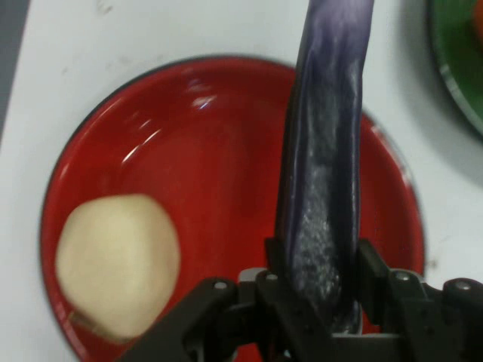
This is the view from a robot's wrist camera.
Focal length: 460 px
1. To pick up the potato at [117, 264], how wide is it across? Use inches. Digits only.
2.9
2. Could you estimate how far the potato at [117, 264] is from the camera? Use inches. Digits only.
10.4
